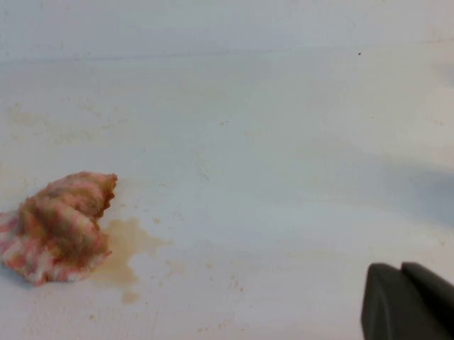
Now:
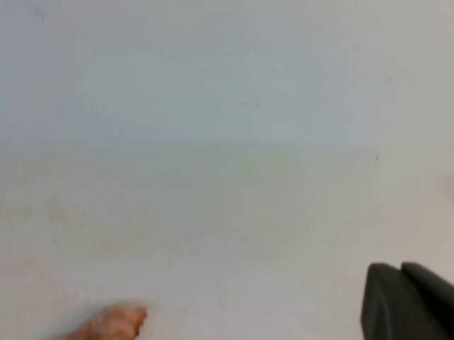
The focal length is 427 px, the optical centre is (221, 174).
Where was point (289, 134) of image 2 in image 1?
[258, 32]
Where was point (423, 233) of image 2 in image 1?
[410, 98]
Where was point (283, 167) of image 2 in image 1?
[254, 63]
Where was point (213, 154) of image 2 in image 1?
[179, 59]
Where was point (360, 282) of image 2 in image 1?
[346, 140]
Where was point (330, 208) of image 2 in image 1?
[307, 88]
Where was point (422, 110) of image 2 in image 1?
out of view
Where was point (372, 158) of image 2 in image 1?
[347, 50]
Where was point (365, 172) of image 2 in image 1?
[341, 60]
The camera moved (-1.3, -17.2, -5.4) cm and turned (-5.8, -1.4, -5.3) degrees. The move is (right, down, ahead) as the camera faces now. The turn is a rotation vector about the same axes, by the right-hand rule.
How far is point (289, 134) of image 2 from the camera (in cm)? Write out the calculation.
Match in image 1: (258, 32)
Lens distortion: small
Without the rotation = (258, 32) rotated by (5.8, 1.4, 5.3) degrees = (286, -14)
Shift in y = -14 - 134 = -148 px
Pixels from centre = -14 - 174 = -188 px
Depth = (focal length * move down - pixels from centre * move ahead) / shift = (427 * (-17.2) - (-188) * (-5.4)) / (-148) = (-7344.4 - 1015.2) / (-148) = -8359.6 / (-148) = 56.5 cm
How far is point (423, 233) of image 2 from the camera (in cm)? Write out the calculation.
Match in image 1: (410, 98)
Lens distortion: small
Without the rotation = (410, 98) rotated by (5.8, 1.4, 5.3) degrees = (435, 70)
Shift in y = 70 - 233 = -163 px
Pixels from centre = 70 - 174 = -104 px
Depth = (focal length * move down - pixels from centre * move ahead) / shift = (427 * (-17.2) - (-104) * (-5.4)) / (-163) = (-7344.4 - 561.6) / (-163) = -7906 / (-163) = 48.5 cm
